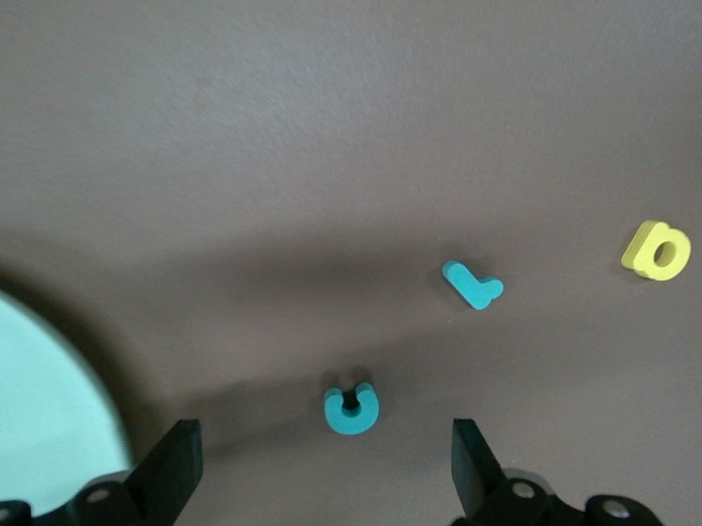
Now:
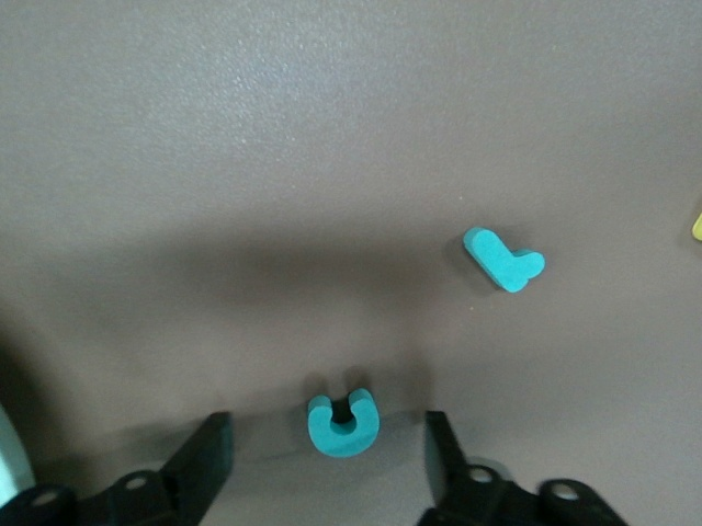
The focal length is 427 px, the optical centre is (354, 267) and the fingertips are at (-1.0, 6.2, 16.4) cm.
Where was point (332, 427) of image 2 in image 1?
[342, 411]
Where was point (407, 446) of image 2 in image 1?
[401, 427]
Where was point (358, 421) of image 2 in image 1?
[362, 407]
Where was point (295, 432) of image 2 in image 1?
[314, 414]
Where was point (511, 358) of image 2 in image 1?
[481, 359]
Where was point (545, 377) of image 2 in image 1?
[508, 373]
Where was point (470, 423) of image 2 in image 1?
[450, 409]
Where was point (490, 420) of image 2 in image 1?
[467, 406]
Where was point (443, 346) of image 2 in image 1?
[428, 351]
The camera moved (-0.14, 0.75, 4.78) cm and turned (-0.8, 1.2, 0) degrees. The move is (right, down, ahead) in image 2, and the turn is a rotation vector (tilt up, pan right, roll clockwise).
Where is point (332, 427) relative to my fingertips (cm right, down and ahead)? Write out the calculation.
Match in image 1: (342, 411)
Lens distortion: small
Without the rotation = (342, 411) rotated by (0.8, -1.2, 0) degrees = (333, 405)
Parallax in y = 405 − 427 = -22 px
Pixels from centre = 405 − 267 = 138 px
Depth = (focal length × move down − pixels from centre × move ahead) / parallax = (427 × 0.75 − 138 × 4.78) / (-22) = (320.25 − 659.64) / (-22) = -339.39 / (-22) = 15.4 cm
Right of the camera = (x − centre x) × depth / focal length = (332 − 354) × 15.4 / 427 = -0.8 cm
Down from the camera = (y − centre y) × depth / focal length = (427 − 267) × 15.4 / 427 = 5.8 cm
From the fingertips = (right, down, depth) − fingertips = (-0.8, 5.8, 15.4) − (-1.0, 6.2, 16.4) = (0.2, -0.4, -1.0) cm
Would the fingertips close on that exact spot? yes
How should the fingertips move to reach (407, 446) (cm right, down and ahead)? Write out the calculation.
Match in image 1: (401, 427)
Lens distortion: small
Without the rotation = (401, 427) rotated by (0.8, -1.2, 0) degrees = (392, 420)
Parallax in y = 420 − 446 = -26 px
Pixels from centre = 420 − 267 = 153 px
Depth = (focal length × move down − pixels from centre × move ahead) / parallax = (427 × 0.75 − 153 × 4.78) / (-26) = (320.25 − 731.34) / (-26) = -411.09 / (-26) = 15.8 cm
Right of the camera = (x − centre x) × depth / focal length = (407 − 354) × 15.8 / 427 = 2.0 cm
Down from the camera = (y − centre y) × depth / focal length = (446 − 267) × 15.8 / 427 = 6.6 cm
From the fingertips = (right, down, depth) − fingertips = (2.0, 6.6, 15.8) − (-1.0, 6.2, 16.4) = (3.0, 0.4, -0.6) cm
Would the fingertips close on that exact spot? maybe
